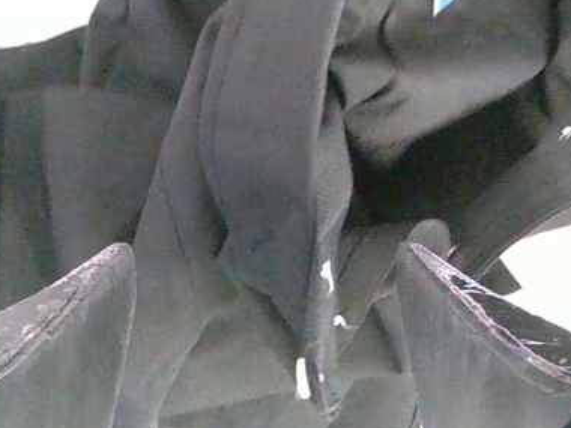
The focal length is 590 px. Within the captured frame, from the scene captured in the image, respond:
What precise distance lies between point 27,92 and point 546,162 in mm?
220

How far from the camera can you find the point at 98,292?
117 mm

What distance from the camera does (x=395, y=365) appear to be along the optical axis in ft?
0.867

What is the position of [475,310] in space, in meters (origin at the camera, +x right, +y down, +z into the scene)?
(0.032, 0.016, 0.100)

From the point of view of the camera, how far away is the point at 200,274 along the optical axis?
8.27 inches

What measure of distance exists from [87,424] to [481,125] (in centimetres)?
21.0

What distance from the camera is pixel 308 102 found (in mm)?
153

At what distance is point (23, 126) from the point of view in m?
0.249

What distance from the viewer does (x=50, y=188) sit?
23.6cm

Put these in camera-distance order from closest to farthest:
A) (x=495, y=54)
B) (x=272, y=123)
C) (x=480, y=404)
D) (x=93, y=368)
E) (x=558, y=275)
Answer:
(x=480, y=404) → (x=93, y=368) → (x=272, y=123) → (x=495, y=54) → (x=558, y=275)

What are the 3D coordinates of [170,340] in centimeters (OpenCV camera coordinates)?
(-4.2, 4.6, 21.5)

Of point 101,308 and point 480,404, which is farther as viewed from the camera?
point 101,308

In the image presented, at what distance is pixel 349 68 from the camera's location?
0.189 meters

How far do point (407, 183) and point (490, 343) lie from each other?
176 mm

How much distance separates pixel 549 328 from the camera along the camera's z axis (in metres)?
0.093

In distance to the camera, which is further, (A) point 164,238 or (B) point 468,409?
(A) point 164,238

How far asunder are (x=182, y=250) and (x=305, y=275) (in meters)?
0.061

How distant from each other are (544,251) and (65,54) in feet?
1.009

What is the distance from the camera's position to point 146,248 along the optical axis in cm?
21.5

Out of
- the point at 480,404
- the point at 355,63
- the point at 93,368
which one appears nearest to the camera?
the point at 480,404

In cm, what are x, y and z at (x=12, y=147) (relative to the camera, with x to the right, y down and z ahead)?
(-11.8, -2.9, 24.9)

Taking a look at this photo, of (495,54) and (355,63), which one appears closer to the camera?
(355,63)

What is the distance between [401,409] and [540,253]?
138mm
